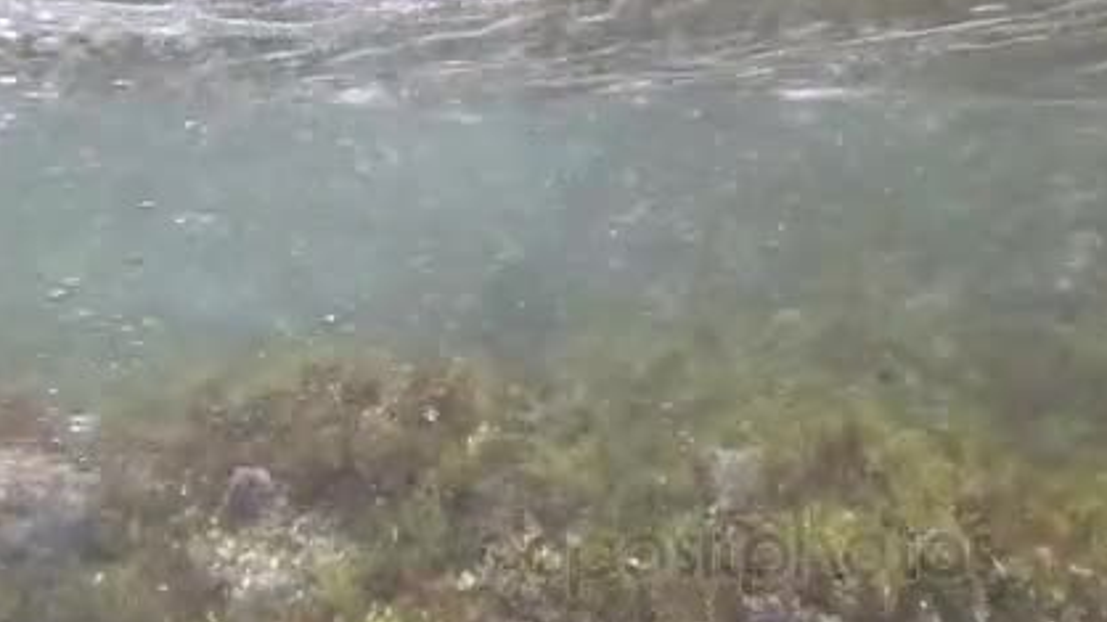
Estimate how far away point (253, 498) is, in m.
6.383
